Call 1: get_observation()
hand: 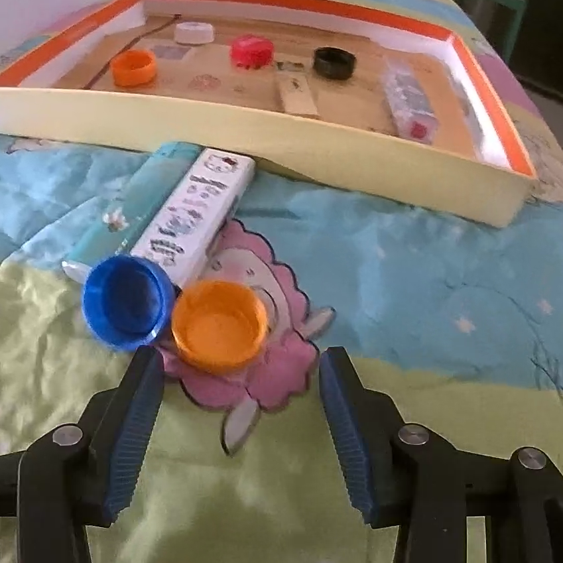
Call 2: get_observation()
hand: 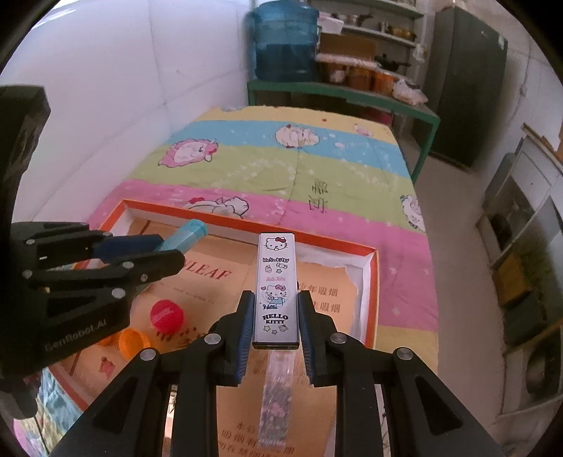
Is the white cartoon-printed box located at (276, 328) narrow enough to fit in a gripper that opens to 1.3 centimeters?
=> no
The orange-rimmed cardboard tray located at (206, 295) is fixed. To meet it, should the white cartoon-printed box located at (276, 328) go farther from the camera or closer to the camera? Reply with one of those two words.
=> farther
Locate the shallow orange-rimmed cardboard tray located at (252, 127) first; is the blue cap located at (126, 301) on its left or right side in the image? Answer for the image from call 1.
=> left
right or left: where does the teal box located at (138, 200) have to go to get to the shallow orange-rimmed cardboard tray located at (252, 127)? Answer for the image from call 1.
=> right
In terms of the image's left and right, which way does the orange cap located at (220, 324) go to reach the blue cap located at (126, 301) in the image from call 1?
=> left
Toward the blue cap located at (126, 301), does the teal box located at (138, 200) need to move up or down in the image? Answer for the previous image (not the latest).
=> down
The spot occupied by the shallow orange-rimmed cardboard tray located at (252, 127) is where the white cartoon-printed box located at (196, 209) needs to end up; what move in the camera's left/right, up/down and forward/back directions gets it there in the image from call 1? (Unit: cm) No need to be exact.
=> right by 2 centimeters / up by 4 centimeters / forward by 1 centimeter
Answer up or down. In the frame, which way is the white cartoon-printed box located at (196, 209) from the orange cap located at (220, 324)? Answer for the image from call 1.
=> up
